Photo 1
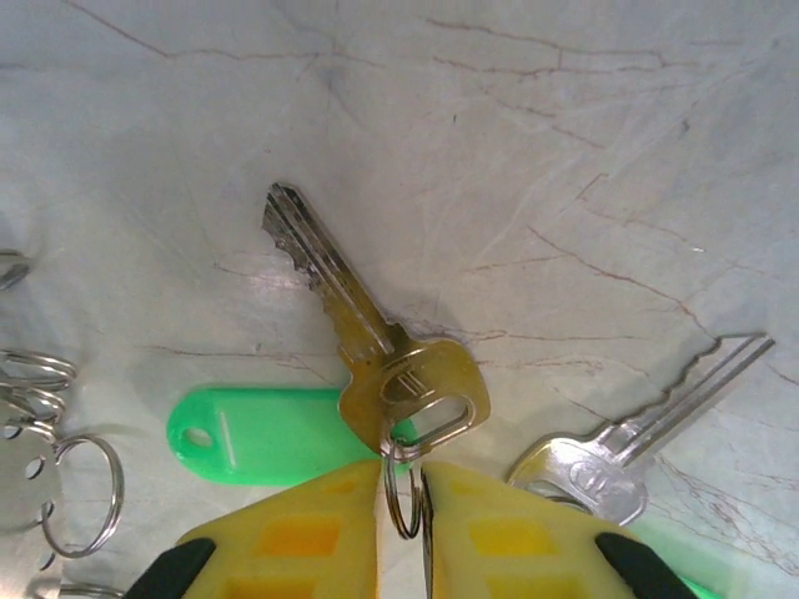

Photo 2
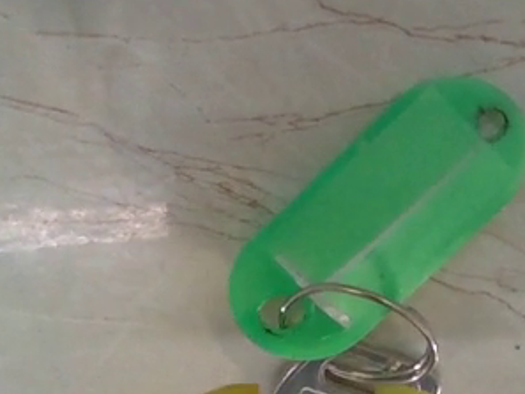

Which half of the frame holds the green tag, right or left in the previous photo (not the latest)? left
